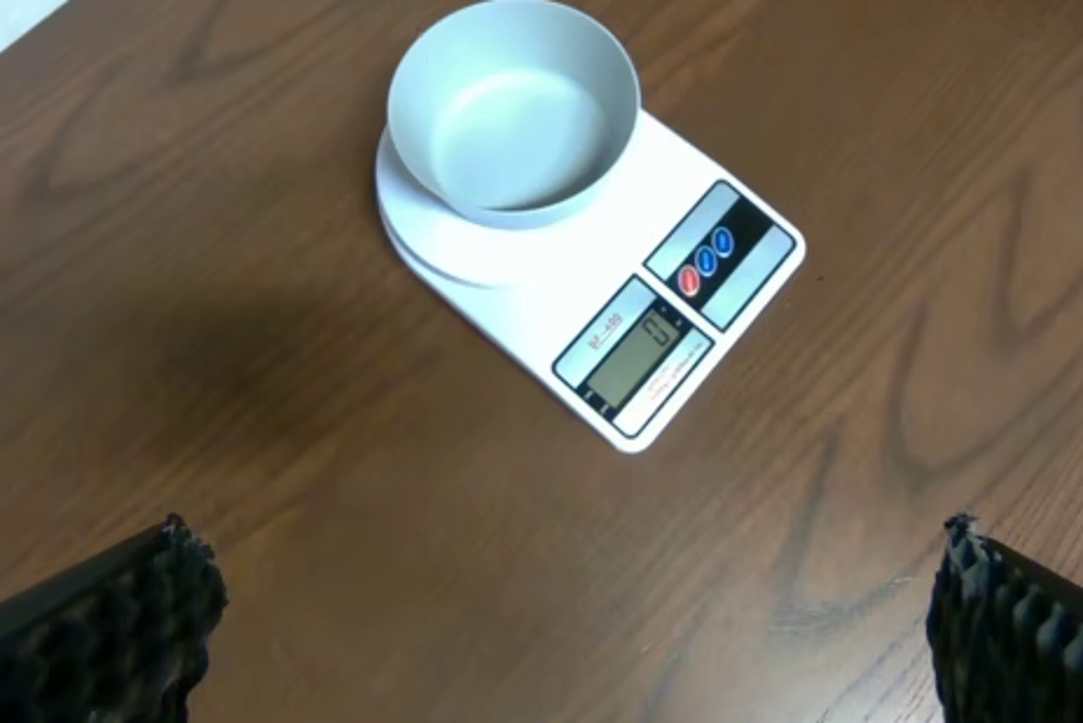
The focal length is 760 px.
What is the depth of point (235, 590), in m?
0.370
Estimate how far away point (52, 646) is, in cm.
6.8
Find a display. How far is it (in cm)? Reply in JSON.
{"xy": [653, 335], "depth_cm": 39.0}
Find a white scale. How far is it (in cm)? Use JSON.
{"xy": [616, 295], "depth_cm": 39.4}
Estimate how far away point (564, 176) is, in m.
0.398
